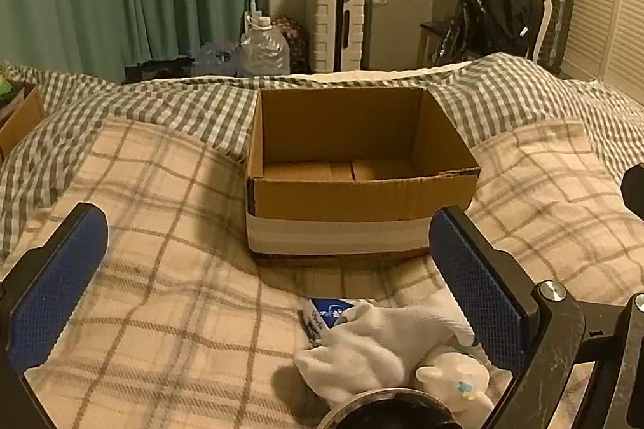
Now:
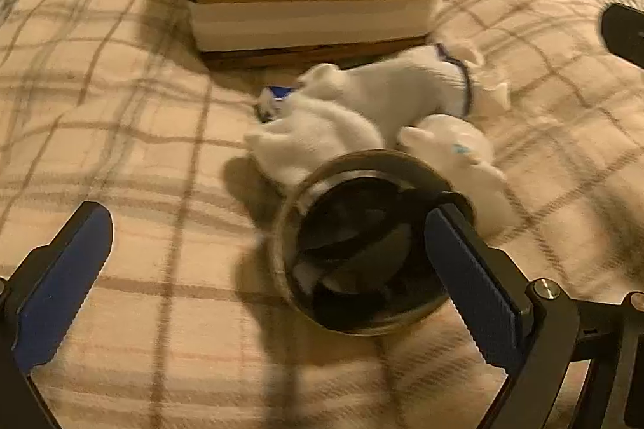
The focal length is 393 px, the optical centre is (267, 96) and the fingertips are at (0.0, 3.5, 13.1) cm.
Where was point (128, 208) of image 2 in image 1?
[196, 407]
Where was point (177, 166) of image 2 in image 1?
[235, 374]
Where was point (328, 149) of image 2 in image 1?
[362, 376]
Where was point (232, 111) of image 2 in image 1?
[280, 320]
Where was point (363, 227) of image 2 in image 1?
out of view
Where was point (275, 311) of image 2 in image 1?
out of view
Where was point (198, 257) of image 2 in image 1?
out of view
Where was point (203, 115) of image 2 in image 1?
[257, 325]
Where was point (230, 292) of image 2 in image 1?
out of view
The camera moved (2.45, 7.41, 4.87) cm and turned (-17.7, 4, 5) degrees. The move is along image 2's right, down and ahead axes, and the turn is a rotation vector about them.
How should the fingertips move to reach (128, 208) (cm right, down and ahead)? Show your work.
Same point in image 1: (196, 407)
Lens distortion: large, but it has little effect on this depth
Without the rotation = (196, 407) rotated by (17.7, -4, -5) degrees = (200, 251)
Disparity in x = 200 - 128 = 72 px
Pixels from centre = 200 - 267 = -67 px
Depth = (focal length · move right - pixels from centre · move ahead) / disparity = (393 · 2.45 - (-67) · 4.87) / 72 = (962.85 - (-326.29)) / 72 = 1289.14 / 72 = 17.9 cm
Right of the camera ≈ -6.8 cm
Down from the camera ≈ 5.5 cm
Offset = (right, down, depth) - fingertips = (-6.8, 5.5, 17.9) - (0.0, 3.5, 13.1) = (-6.8, 2.0, 4.8) cm
Would the fingertips close on that exact spot? no
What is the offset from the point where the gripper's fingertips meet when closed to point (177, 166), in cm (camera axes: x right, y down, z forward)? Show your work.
Same point in image 1: (235, 374)
Lens distortion: too large to triangulate
Depth by eye ≈ 20.5 cm
Right of the camera ≈ -4.8 cm
Down from the camera ≈ 3.8 cm
Offset = (right, down, depth) - fingertips = (-4.8, 3.8, 20.5) - (0.0, 3.5, 13.1) = (-4.8, 0.3, 7.4) cm
Would the fingertips close on that exact spot? no
